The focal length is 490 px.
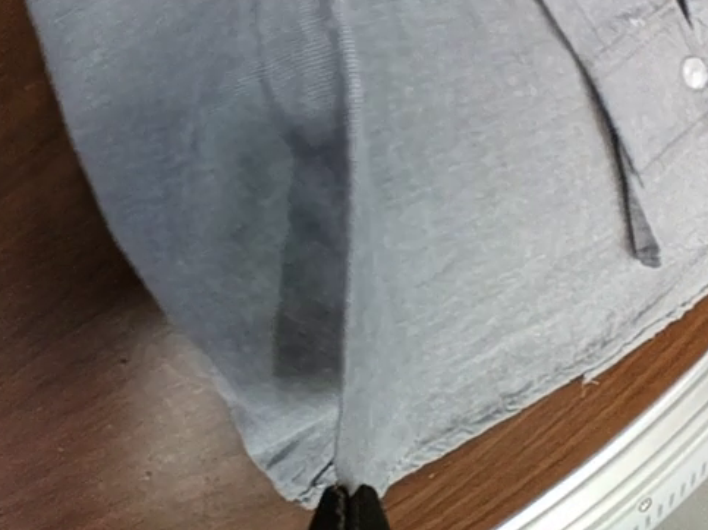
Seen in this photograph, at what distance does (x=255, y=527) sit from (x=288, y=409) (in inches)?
2.28

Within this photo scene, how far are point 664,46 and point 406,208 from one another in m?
0.12

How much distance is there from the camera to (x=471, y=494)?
0.19 m

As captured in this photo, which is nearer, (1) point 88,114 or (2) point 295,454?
(1) point 88,114

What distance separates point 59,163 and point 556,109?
0.493 feet

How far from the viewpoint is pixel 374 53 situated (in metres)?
0.12

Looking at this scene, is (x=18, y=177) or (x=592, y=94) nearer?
(x=18, y=177)

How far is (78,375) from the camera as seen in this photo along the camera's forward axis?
0.425 ft

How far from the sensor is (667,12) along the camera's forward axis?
0.481 ft

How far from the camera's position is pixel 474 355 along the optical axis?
16.7 centimetres

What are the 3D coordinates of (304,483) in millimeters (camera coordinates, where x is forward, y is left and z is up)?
(162, 17, -77)

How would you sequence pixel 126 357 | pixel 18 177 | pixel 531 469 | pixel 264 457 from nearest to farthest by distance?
pixel 18 177 → pixel 126 357 → pixel 264 457 → pixel 531 469

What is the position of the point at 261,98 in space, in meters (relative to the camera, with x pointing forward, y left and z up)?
(0.121, 0.024, 0.043)

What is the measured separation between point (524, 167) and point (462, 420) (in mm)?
94

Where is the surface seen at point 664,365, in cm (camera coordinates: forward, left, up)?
(20.9, -15.4, -5.1)

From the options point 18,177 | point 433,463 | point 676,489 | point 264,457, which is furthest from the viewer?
point 676,489

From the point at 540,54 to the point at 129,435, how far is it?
0.18 meters

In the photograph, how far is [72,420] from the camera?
133 millimetres

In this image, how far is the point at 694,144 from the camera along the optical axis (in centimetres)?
16.7

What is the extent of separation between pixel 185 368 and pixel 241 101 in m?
0.08

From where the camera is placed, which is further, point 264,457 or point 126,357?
point 264,457

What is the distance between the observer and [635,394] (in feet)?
0.68

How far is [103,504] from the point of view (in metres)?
0.14
